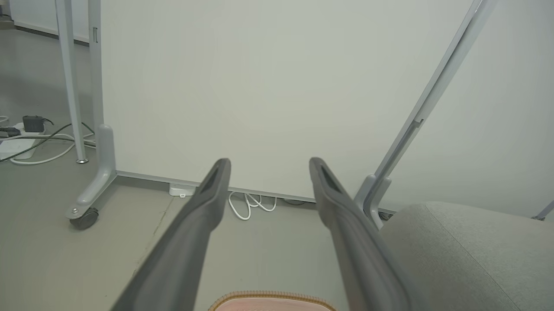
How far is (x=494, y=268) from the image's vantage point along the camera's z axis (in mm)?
386

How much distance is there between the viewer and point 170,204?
2.439 feet

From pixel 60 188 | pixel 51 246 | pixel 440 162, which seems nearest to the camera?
pixel 51 246

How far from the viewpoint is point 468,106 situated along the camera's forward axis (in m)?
0.740

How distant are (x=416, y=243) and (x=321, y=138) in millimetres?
401

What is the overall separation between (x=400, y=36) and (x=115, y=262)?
3.288 ft

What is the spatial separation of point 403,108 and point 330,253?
1.863ft

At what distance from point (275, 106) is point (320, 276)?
0.555m

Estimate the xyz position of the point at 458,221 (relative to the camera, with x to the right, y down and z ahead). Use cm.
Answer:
(44.4, 17.8, 50.0)

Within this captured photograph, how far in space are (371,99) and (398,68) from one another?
0.120 meters

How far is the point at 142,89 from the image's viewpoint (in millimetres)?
594

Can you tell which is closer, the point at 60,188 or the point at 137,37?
the point at 137,37

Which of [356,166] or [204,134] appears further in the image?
[356,166]

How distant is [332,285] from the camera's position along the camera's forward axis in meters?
0.645

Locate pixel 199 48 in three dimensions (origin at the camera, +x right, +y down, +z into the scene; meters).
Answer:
(-0.208, -0.270, 0.561)

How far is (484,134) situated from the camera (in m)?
0.812

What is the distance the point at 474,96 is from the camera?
72.3 cm

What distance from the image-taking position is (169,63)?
0.571m

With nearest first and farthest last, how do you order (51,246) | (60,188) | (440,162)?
(51,246) < (60,188) < (440,162)

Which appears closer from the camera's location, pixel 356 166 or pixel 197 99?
pixel 197 99

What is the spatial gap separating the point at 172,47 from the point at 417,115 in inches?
32.07

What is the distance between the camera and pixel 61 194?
64.9 cm

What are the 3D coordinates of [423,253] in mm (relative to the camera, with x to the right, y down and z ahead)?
(348, 251, 492)
